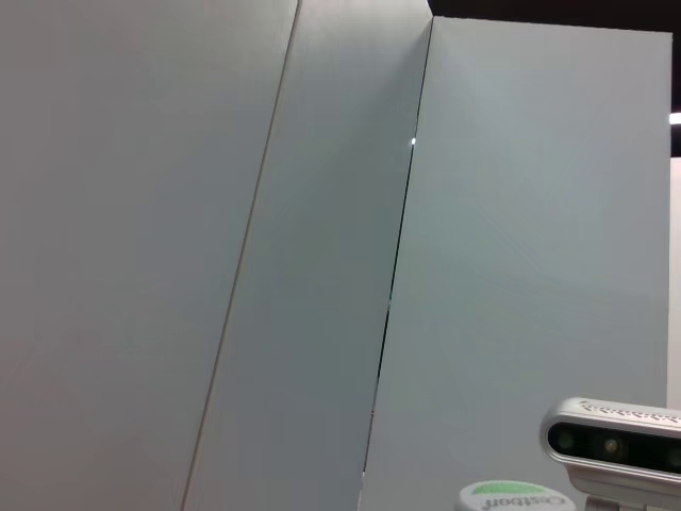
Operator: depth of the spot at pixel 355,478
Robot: 35.6 inches
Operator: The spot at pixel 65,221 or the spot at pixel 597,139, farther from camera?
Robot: the spot at pixel 597,139
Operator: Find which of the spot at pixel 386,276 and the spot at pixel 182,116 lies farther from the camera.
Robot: the spot at pixel 386,276
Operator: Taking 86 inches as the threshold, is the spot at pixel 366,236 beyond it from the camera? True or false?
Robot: false
